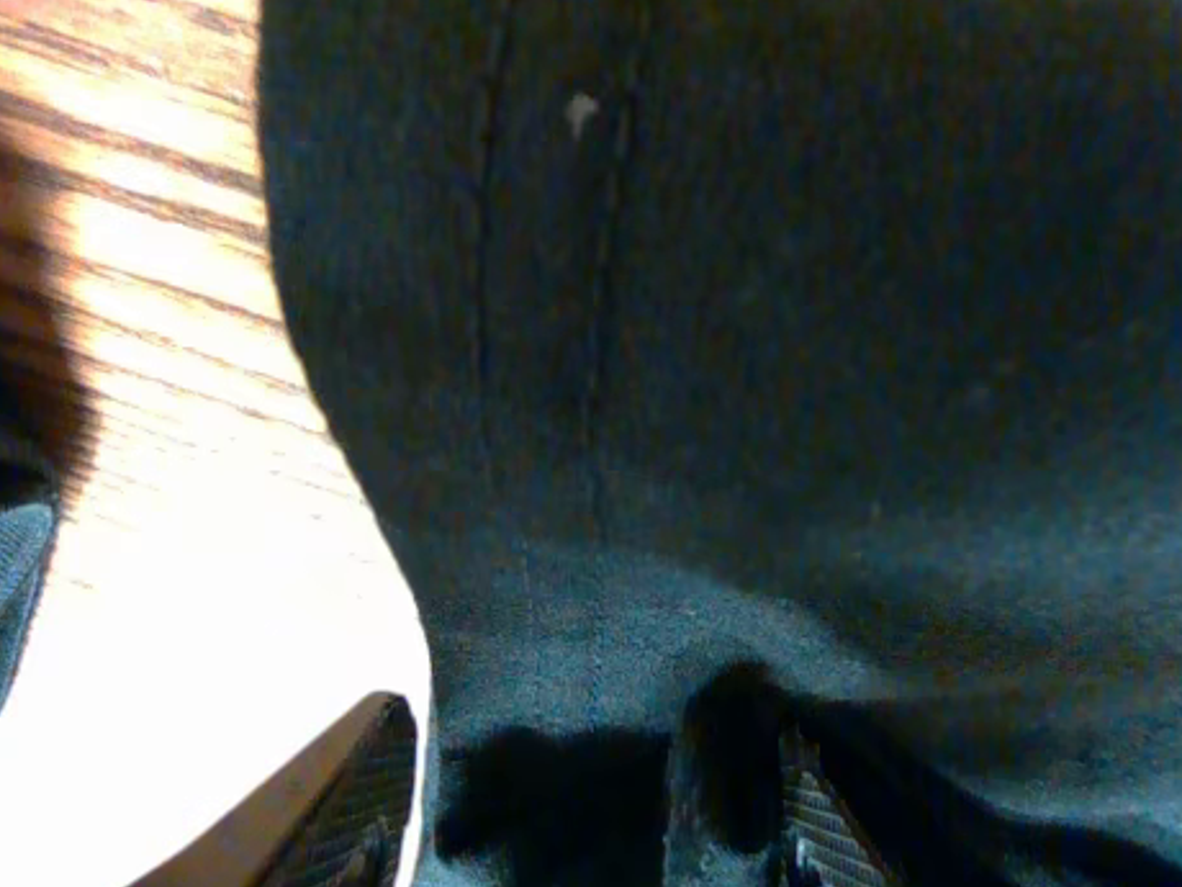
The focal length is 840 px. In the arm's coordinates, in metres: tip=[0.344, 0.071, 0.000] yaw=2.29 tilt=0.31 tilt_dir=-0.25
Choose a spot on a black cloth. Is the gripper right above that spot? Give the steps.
Black cloth: at (846, 296)
Spot straight below the gripper: (602, 694)
Gap right in the image ≈ 0.018 m
Gap up in the image ≈ 0.053 m
Image right, in the arm's axes = (cos(yaw), sin(yaw)) = (cos(2.29), sin(2.29)) = (-0.659, 0.752)
Image up, in the arm's axes = (-sin(yaw), cos(yaw)) = (-0.752, -0.659)
Move = gap right * image right + gap up * image up = 0.018 * (-0.659, 0.752) + 0.053 * (-0.752, -0.659) = (-0.052, -0.021) m
Target = tip + move = (0.344, 0.071) + (-0.052, -0.021) = (0.292, 0.050) m
Length of the move = sqrt((-0.052)^2 + (-0.021)^2) = 0.056 m
Lined up (within 0.02 m)? 0.056 >= 0.02, so no
